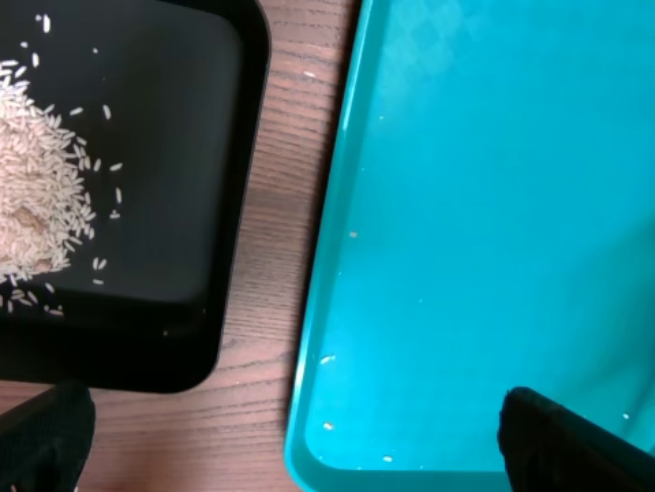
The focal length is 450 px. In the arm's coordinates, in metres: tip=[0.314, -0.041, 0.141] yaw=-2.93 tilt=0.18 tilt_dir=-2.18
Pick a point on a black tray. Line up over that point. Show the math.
Black tray: at (175, 73)
Going straight down, the gripper lands at: (261, 218)
Gap right in the image ≈ -0.039 m
Gap up in the image ≈ 0.072 m
Image right, in the arm's axes = (cos(yaw), sin(yaw)) = (cos(-2.93), sin(-2.93)) = (-0.978, -0.210)
Image up, in the arm's axes = (-sin(yaw), cos(yaw)) = (0.210, -0.978)
Move = gap right × image right + gap up × image up = -0.039 × (-0.978, -0.210) + 0.072 × (0.210, -0.978) = (0.053, -0.062) m
New position = tip + move = (0.314, -0.041) + (0.053, -0.062) = (0.367, -0.103) m
Length of the move = √(0.053² + (-0.062)²) = 0.082 m
Already lined up (within 0.02 m)? 0.082 ≥ 0.02, so no
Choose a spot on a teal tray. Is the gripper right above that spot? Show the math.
Teal tray: at (523, 267)
Going straight down, the gripper lands at: (261, 218)
Gap right in the image ≈ 0.153 m
Gap up in the image ≈ -0.033 m
Image right, in the arm's axes = (cos(yaw), sin(yaw)) = (cos(-2.93), sin(-2.93)) = (-0.978, -0.210)
Image up, in the arm's axes = (-sin(yaw), cos(yaw)) = (0.210, -0.978)
Move = gap right × image right + gap up × image up = 0.153 × (-0.978, -0.210) + (-0.033) × (0.210, -0.978) = (-0.157, 0.000) m
New position = tip + move = (0.314, -0.041) + (-0.157, 0.000) = (0.157, -0.041) m
Length of the move = √((-0.157)² + 0.000²) = 0.157 m
Lined up (within 0.02 m)? 0.157 ≥ 0.02, so no
